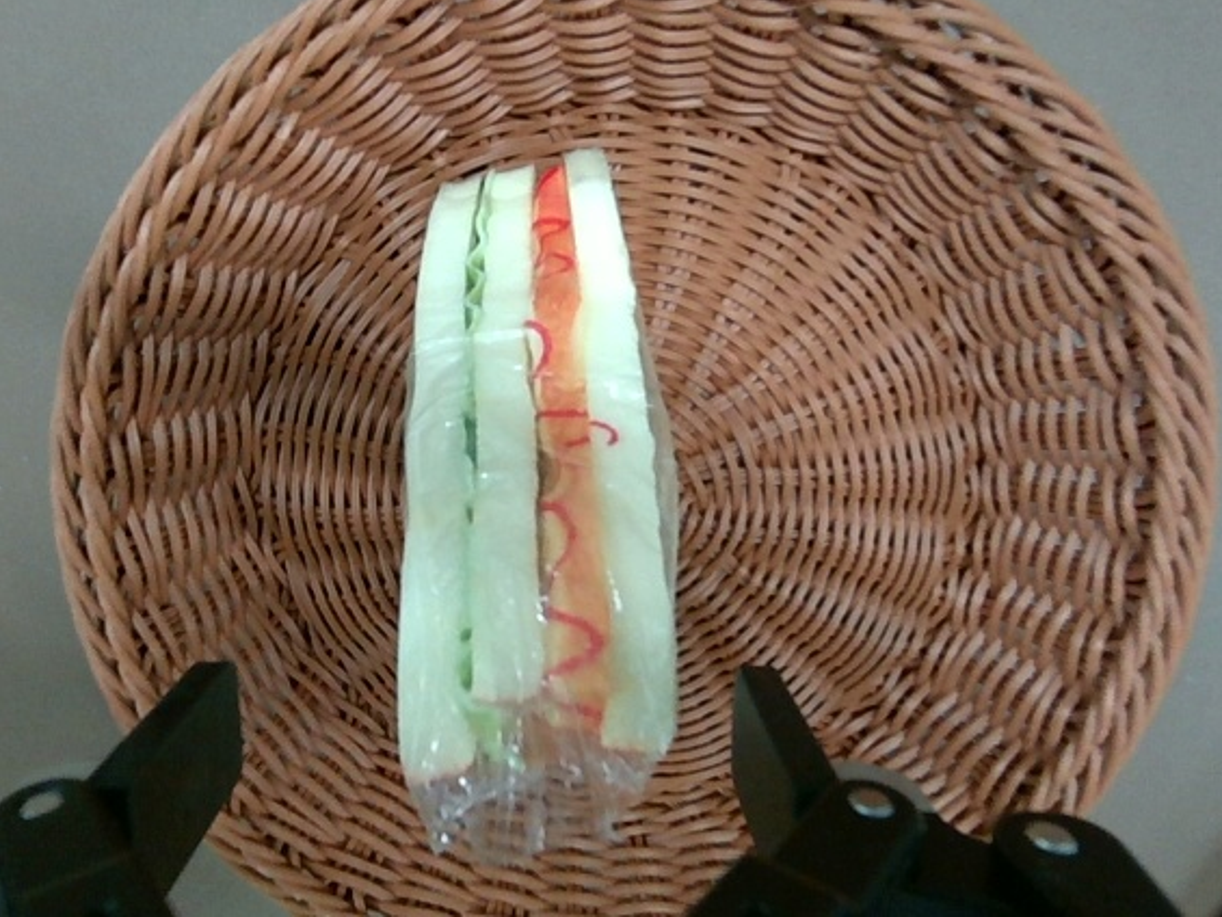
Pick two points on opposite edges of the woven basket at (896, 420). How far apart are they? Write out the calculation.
Actual span ~ 28.7 cm
Opposite edges: (59, 549), (1183, 267)
Span in pixels = sqrt((1183 - 59)**2 + (549 - 267)**2) = 1159 px
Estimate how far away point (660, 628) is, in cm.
15.0
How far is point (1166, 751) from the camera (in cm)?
28.1
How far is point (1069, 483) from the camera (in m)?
0.226
